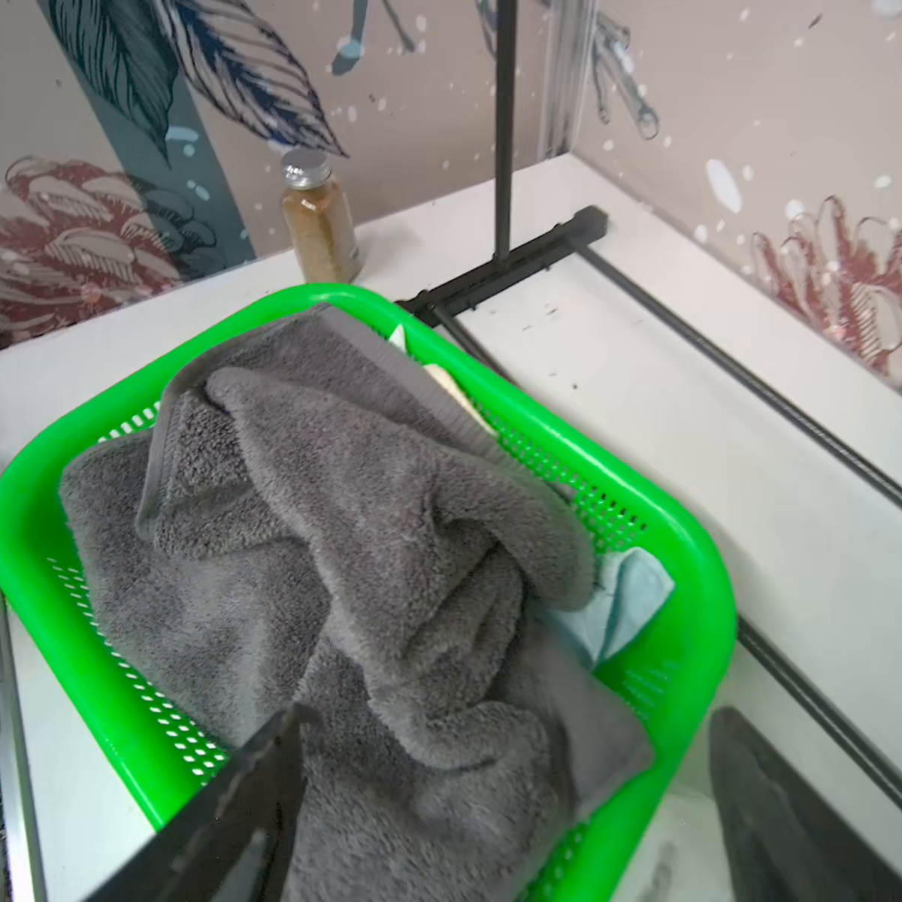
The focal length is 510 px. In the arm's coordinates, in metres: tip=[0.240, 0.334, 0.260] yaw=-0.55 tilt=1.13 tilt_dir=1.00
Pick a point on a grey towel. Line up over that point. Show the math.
Grey towel: at (335, 509)
Spot straight below the gripper: (493, 806)
Gap right in the image ~ -0.071 m
Gap up in the image ~ 0.095 m
Image right, in the arm's axes = (cos(yaw), sin(yaw)) = (cos(-0.55), sin(-0.55)) = (0.853, -0.523)
Image up, in the arm's axes = (-sin(yaw), cos(yaw)) = (0.523, 0.853)
Move = gap right * image right + gap up * image up = -0.071 * (0.853, -0.523) + 0.095 * (0.523, 0.853) = (-0.011, 0.118) m
Target = tip + move = (0.240, 0.334) + (-0.011, 0.118) = (0.229, 0.452) m
Length of the move = sqrt((-0.011)**2 + 0.118**2) = 0.119 m
Lined up to begin with (within 0.02 m)? 0.119 >= 0.02, so no
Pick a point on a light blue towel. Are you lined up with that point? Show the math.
Light blue towel: at (628, 603)
Spot straight below the gripper: (493, 806)
Gap right in the image ~ 0.081 m
Gap up in the image ~ 0.101 m
Image right, in the arm's axes = (cos(yaw), sin(yaw)) = (cos(-0.55), sin(-0.55)) = (0.853, -0.523)
Image up, in the arm's axes = (-sin(yaw), cos(yaw)) = (0.523, 0.853)
Move = gap right * image right + gap up * image up = 0.081 * (0.853, -0.523) + 0.101 * (0.523, 0.853) = (0.122, 0.044) m
Target = tip + move = (0.240, 0.334) + (0.122, 0.044) = (0.362, 0.378) m
Length of the move = sqrt(0.122**2 + 0.044**2) = 0.130 m
Lined up (within 0.02 m)? 0.130 >= 0.02, so no
